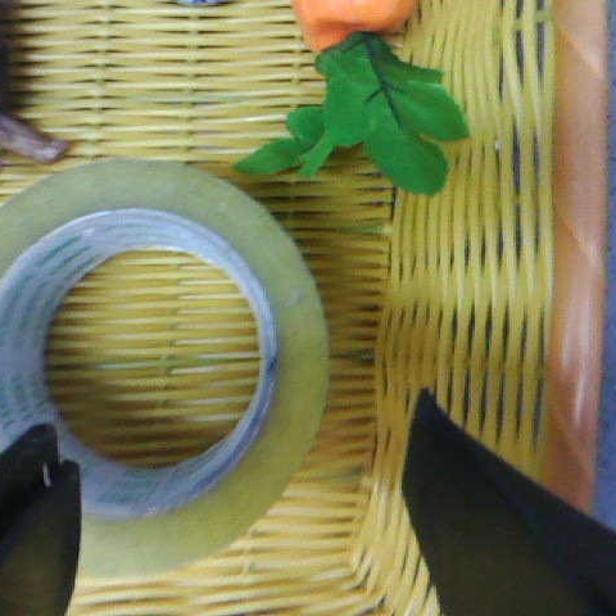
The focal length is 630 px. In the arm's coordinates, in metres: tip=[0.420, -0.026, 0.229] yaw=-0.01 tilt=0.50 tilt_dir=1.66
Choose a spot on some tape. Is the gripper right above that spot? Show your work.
Tape: at (300, 345)
Spot straight below the gripper: (251, 437)
Gap right in the picture ≈ 0.015 m
Gap up in the picture ≈ 0.025 m
Picture right, in the arm's axes = (cos(yaw), sin(yaw)) = (cos(-0.01), sin(-0.01)) = (1.000, -0.010)
Picture up, in the arm's axes = (-sin(yaw), cos(yaw)) = (0.010, 1.000)
Move = gap right * picture right + gap up * picture up = 0.015 * (1.000, -0.010) + 0.025 * (0.010, 1.000) = (0.015, 0.025) m
New position = tip + move = (0.420, -0.026) + (0.015, 0.025) = (0.435, -0.001) m
Length of the move = sqrt(0.015^2 + 0.025^2) = 0.029 m
Lined up (within 0.02 m)? 0.029 >= 0.02, so no
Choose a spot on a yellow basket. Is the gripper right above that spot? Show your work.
Yellow basket: at (574, 256)
Spot straight below the gripper: (251, 437)
Gap right in the picture ≈ 0.085 m
Gap up in the picture ≈ 0.046 m
Picture right, in the arm's axes = (cos(yaw), sin(yaw)) = (cos(-0.01), sin(-0.01)) = (1.000, -0.010)
Picture up, in the arm's axes = (-sin(yaw), cos(yaw)) = (0.010, 1.000)
Move = gap right * picture right + gap up * picture up = 0.085 * (1.000, -0.010) + 0.046 * (0.010, 1.000) = (0.085, 0.045) m
New position = tip + move = (0.420, -0.026) + (0.085, 0.045) = (0.505, 0.019) m
Length of the move = sqrt(0.085^2 + 0.045^2) = 0.096 m
Lined up (within 0.02 m)? 0.096 >= 0.02, so no
